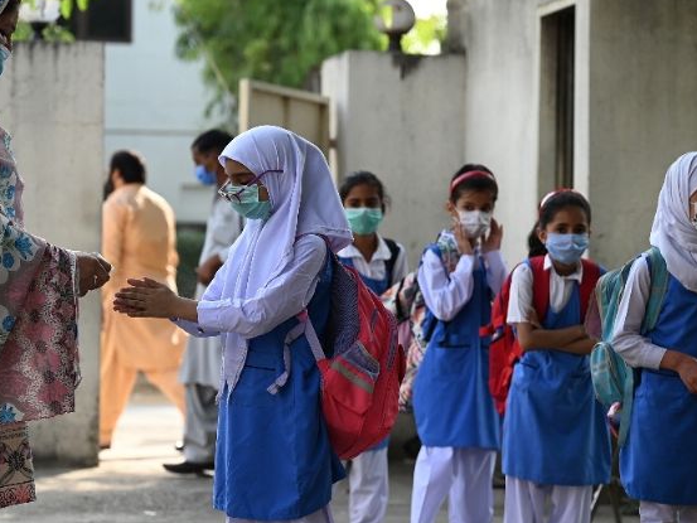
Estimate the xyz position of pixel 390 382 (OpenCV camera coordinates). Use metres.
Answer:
(0.13, 0.37, 5.37)

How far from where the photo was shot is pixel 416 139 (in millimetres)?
11409

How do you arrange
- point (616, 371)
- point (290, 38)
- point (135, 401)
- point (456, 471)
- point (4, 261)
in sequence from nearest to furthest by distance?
point (4, 261) → point (616, 371) → point (456, 471) → point (135, 401) → point (290, 38)

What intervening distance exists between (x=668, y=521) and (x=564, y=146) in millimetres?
4315

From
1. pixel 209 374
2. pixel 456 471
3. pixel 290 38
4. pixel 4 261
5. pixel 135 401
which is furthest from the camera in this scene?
pixel 290 38

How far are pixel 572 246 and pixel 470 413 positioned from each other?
1.05m

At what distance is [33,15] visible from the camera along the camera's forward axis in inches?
441

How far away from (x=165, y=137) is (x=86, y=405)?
2133 cm

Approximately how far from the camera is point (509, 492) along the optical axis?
7175 mm

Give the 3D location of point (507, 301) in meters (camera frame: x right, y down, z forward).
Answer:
(0.67, 0.17, 7.39)

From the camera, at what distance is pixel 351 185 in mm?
8258

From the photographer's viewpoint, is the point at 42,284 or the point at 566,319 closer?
the point at 42,284

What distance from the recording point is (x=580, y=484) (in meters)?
7.00

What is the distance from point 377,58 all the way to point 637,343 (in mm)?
5583

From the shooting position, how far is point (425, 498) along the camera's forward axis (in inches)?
300

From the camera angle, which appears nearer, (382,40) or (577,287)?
(577,287)

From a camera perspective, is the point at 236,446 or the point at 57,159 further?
the point at 57,159

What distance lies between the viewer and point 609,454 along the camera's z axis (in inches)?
282

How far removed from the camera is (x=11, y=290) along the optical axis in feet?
16.9

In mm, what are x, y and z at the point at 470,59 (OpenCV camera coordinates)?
(788, -1301, 11374)

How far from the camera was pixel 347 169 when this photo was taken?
11.3 metres

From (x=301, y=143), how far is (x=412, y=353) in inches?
110

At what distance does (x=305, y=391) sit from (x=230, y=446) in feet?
0.94
